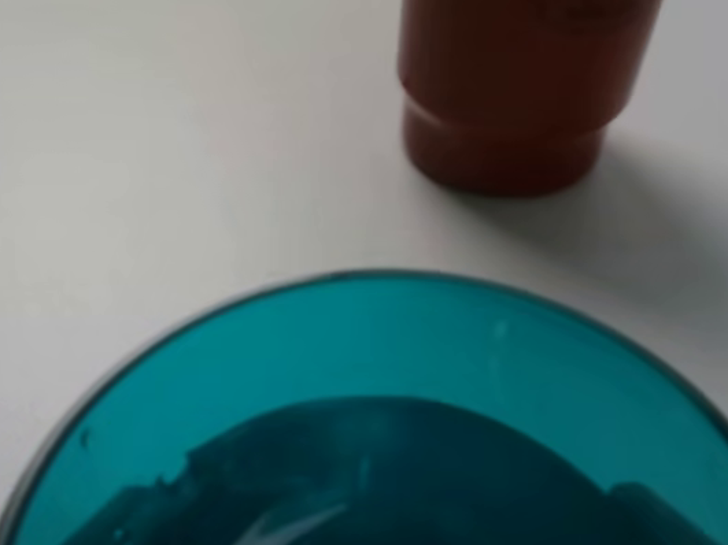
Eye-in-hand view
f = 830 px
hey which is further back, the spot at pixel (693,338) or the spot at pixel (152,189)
the spot at pixel (152,189)
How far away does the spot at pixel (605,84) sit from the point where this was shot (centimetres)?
22.5 centimeters
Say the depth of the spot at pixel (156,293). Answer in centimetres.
22.3 centimeters
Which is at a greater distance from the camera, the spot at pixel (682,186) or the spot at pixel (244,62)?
the spot at pixel (244,62)
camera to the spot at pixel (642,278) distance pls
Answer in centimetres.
22.5 centimeters
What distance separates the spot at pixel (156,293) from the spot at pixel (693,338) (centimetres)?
13.8 centimeters
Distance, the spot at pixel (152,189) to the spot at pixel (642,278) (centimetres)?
14.4 centimeters
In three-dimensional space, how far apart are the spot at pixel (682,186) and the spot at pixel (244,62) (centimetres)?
15.7 centimeters
